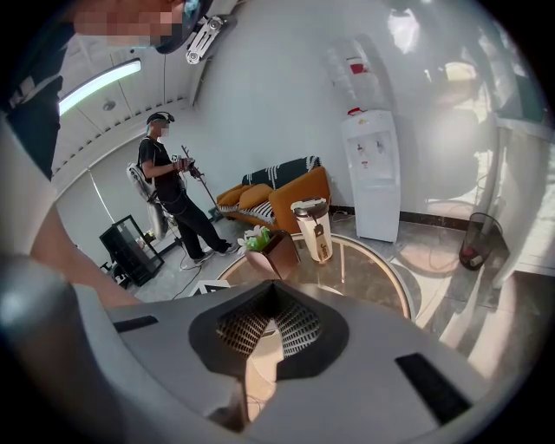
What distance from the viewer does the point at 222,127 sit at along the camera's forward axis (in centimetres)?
197.3

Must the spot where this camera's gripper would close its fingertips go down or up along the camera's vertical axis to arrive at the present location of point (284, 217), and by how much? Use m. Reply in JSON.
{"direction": "up", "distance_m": 0.059}

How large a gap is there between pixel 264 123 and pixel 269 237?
5.031 feet

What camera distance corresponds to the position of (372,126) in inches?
19.44

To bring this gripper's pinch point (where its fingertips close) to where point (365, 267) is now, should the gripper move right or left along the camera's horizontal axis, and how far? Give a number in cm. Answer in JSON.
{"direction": "right", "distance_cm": 27.1}

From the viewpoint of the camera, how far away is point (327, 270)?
0.394m

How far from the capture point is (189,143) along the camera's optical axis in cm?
238.7

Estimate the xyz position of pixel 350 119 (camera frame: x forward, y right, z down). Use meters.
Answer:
(0.549, 0.413, -0.535)

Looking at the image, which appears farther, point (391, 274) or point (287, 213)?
point (287, 213)

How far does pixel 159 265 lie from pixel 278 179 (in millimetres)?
2456

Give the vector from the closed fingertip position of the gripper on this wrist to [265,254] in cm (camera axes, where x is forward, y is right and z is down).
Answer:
(21.5, -1.5, 3.9)

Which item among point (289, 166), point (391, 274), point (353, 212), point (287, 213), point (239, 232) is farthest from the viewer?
point (239, 232)

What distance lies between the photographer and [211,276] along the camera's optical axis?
1.275 metres

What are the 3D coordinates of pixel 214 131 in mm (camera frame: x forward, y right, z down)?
(2242, -1216, -1761)

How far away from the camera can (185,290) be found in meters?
1.193

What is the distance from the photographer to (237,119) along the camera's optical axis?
5.352ft

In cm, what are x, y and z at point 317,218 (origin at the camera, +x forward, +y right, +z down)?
(29.0, 9.9, 0.2)

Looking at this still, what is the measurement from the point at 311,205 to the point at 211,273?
1.433 m

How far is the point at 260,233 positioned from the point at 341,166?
1.038 meters

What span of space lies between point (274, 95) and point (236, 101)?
751 mm

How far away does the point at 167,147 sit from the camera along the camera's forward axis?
85.73 inches

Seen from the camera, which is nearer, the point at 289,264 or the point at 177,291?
the point at 289,264

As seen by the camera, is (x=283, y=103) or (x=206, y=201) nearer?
(x=283, y=103)

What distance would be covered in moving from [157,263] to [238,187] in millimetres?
2055

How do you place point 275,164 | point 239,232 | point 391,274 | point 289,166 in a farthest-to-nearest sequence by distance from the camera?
point 239,232 > point 275,164 > point 289,166 > point 391,274

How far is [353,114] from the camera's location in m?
0.569

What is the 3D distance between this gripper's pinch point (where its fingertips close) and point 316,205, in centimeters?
23.2
